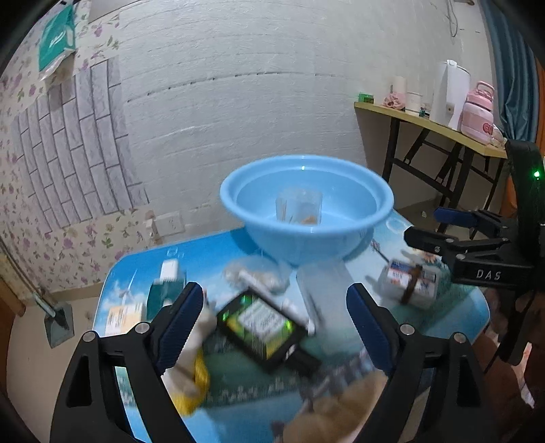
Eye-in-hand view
The photo places the spot at x=308, y=182 at a depth of 40.1 centimeters.
Measured in 3D, the distance from the spot at x=104, y=139 to the spot at x=215, y=388 is 78.3 centimeters.
Measured from the camera, the spot at x=435, y=165 is 110.7 centimeters away.
The distance of the spot at x=308, y=182 from the spot at x=230, y=131 is about 42.0 centimeters.
The photo places the spot at x=215, y=388 at a depth of 15.5 centimeters.
The scene depth at the spot at x=230, y=131 is 66.1 centimeters.
The straight-line distance between the spot at x=120, y=136 and the spot at x=435, y=165 is 178.0 centimeters.
The spot at x=288, y=97 is at a depth of 64.7 centimeters.
